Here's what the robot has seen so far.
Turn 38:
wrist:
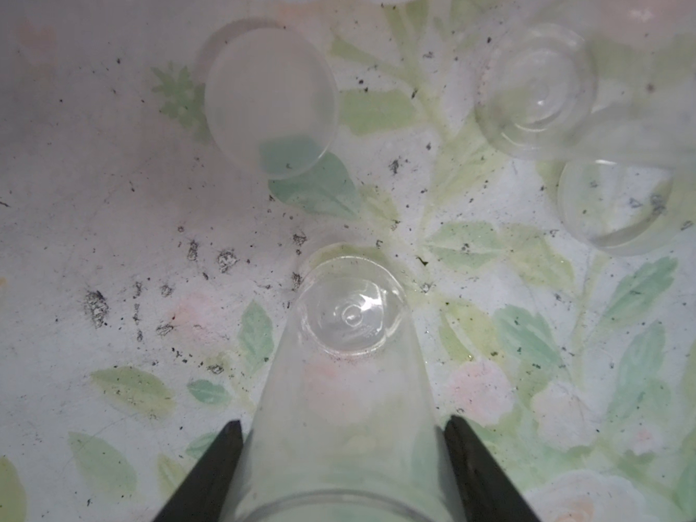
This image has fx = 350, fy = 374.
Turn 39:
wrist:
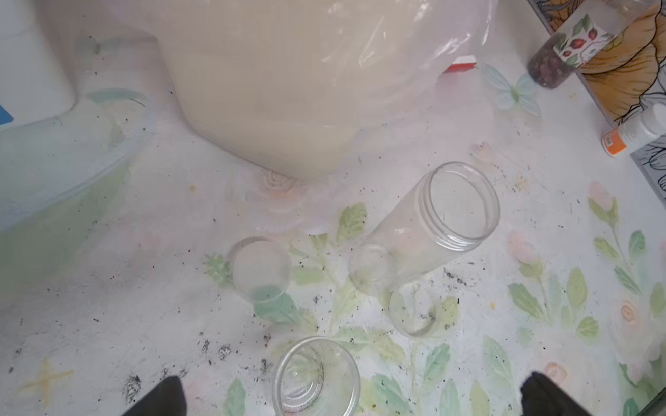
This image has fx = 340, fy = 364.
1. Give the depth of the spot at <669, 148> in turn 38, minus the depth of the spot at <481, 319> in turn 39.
-21.3 centimetres
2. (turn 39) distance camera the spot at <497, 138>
~47.9 centimetres
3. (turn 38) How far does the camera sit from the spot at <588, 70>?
~15.0 centimetres
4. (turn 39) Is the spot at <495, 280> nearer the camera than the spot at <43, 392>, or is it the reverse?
the spot at <43, 392>
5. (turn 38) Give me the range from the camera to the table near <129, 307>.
~17.8 centimetres
